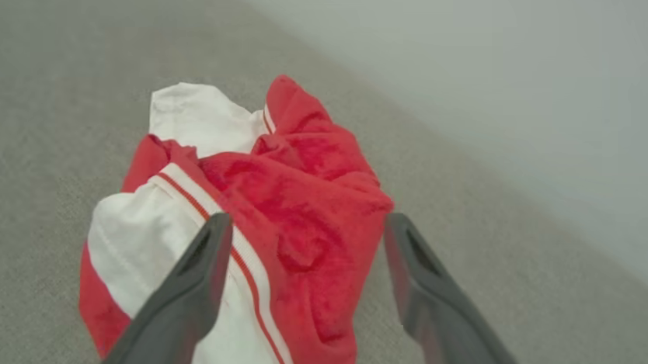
Q1. Compute the depth of point (x=586, y=169) in camera coordinates. Answer in mm.
A1. 482

Q2. Of the two, point (x=389, y=137) and point (x=23, y=134), which is closest to the camera?
A2. point (x=23, y=134)

Q3. By what amount is point (x=370, y=0) deeper than point (x=283, y=348)? Answer in mm.
A3. 365

